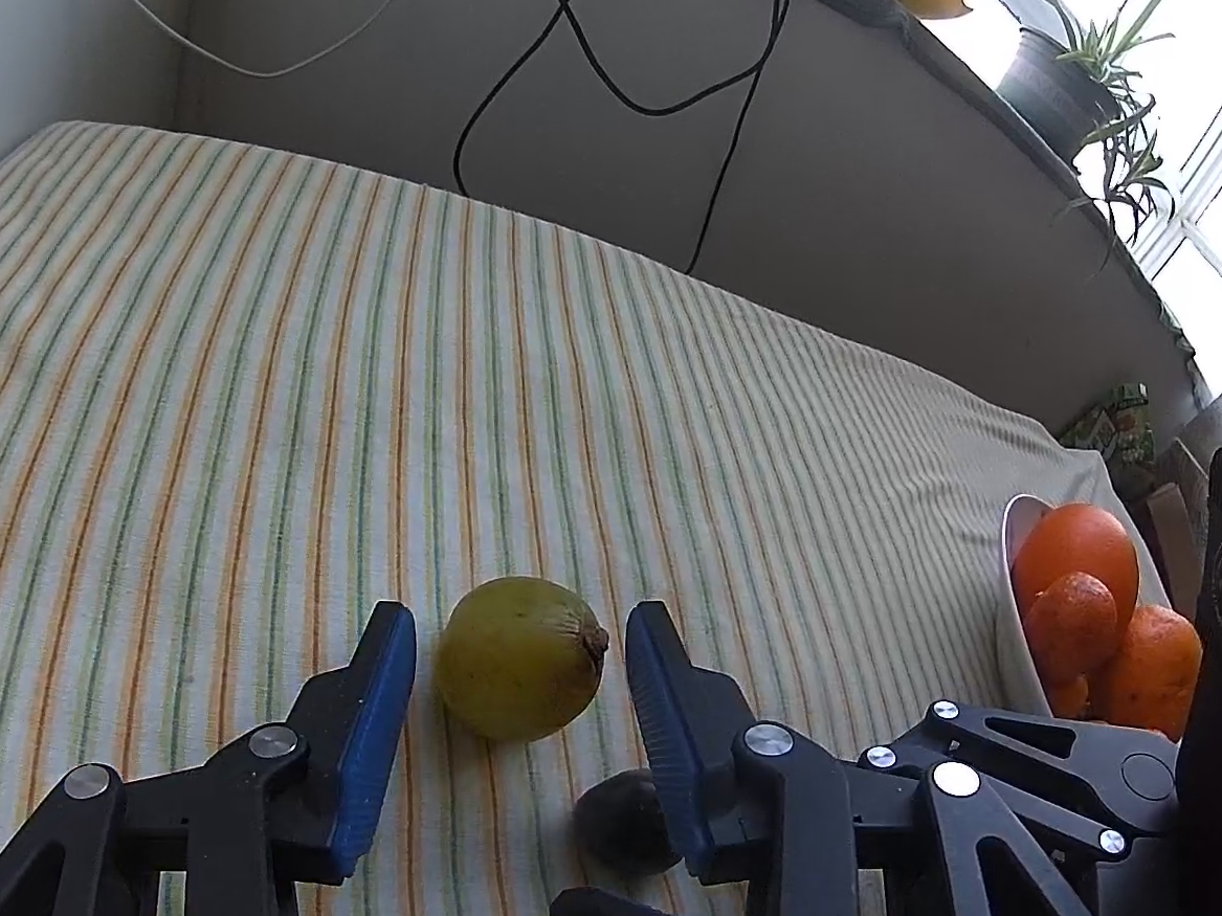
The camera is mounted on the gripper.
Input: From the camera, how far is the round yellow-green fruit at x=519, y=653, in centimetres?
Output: The depth is 11.5 cm.
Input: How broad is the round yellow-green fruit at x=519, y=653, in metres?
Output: Best guess: 0.032 m.
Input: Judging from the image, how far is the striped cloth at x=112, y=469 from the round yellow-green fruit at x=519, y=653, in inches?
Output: About 4.0 in, straight-line.
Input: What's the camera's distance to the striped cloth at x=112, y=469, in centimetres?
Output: That's 12.7 cm.
